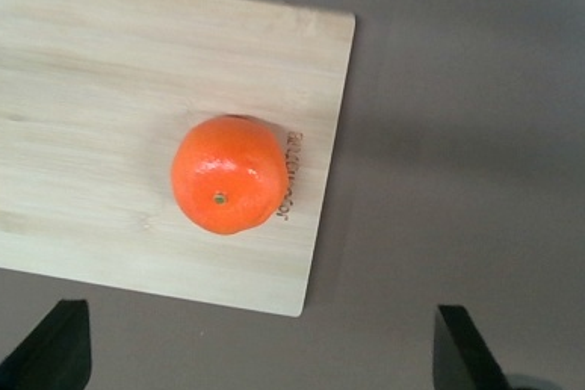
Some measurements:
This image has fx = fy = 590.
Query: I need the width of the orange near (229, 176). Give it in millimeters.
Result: Approximately 71 millimeters.
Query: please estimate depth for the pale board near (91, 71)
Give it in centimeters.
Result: 39.7 centimeters, roughly.
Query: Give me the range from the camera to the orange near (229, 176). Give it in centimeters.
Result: The camera is 35.8 centimeters from the orange near (229, 176).
